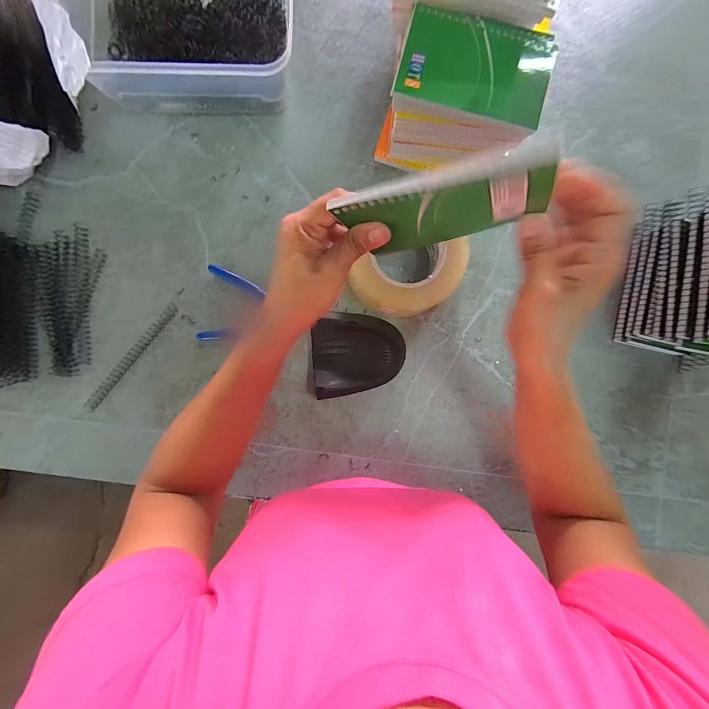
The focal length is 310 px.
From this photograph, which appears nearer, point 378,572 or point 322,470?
point 378,572

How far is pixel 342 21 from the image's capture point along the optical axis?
0.391 meters

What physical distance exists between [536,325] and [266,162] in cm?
35.6

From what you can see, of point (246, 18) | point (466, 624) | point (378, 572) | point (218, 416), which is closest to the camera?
point (466, 624)

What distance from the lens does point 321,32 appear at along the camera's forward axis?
1.272 ft

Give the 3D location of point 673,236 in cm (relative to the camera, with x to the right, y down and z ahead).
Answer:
(33.9, -12.5, 33.2)

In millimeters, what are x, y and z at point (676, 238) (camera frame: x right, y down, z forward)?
(340, -123, 330)

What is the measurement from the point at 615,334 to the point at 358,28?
50.0 centimetres

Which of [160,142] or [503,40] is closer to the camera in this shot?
[503,40]

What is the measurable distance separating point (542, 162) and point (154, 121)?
438 mm

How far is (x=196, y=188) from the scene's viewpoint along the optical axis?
375 mm

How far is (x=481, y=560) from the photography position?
0.214 m

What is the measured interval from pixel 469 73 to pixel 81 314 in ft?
1.557

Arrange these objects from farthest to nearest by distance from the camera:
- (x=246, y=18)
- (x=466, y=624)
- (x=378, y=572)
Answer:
1. (x=246, y=18)
2. (x=378, y=572)
3. (x=466, y=624)

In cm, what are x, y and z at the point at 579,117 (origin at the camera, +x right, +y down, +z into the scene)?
(28.2, -29.8, 39.1)

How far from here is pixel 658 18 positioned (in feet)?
1.369

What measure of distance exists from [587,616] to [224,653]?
8.83 inches

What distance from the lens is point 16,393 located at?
1.191 feet

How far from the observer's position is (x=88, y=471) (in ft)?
1.216

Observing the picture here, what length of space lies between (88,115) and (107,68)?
0.120 metres

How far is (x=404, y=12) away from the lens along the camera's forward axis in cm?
28.6

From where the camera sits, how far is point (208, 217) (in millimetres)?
374

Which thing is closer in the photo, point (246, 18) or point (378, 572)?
point (378, 572)
